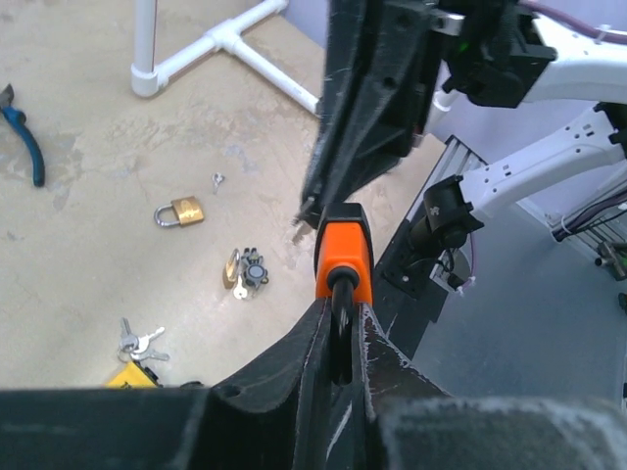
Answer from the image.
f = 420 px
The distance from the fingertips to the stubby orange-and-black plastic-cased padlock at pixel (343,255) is 0.019 m.
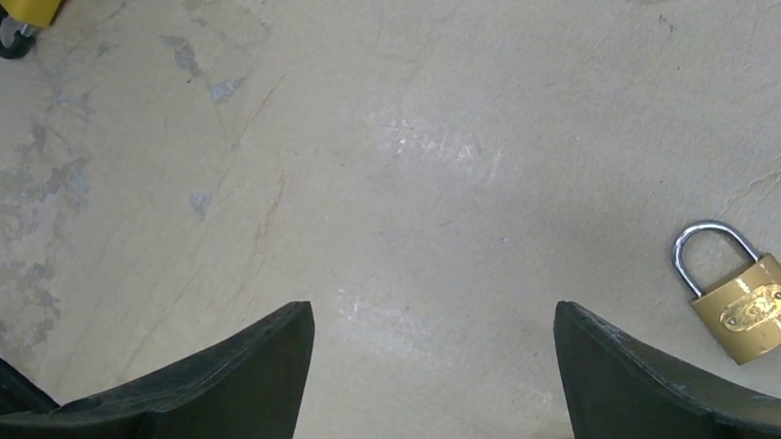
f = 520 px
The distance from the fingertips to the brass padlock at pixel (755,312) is 0.141 m.
